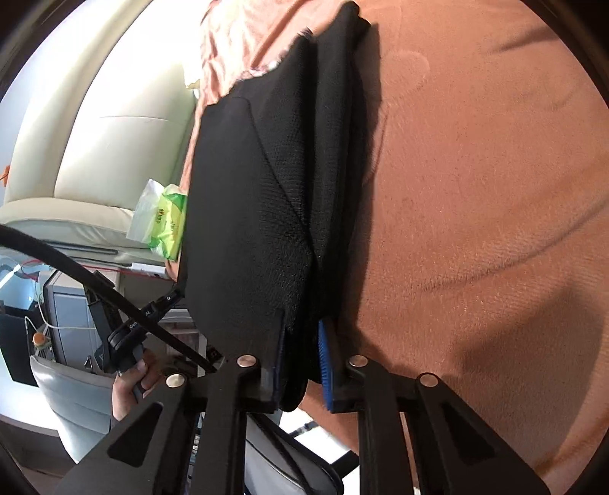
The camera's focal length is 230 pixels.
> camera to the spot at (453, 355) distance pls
It's roughly 7.7cm from the lens.
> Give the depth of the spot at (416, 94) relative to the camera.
About 8.4cm from the camera.
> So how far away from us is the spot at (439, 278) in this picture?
It's about 8.4cm away.
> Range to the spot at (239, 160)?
About 17.2cm from the camera.
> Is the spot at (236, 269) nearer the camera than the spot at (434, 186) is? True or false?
False.
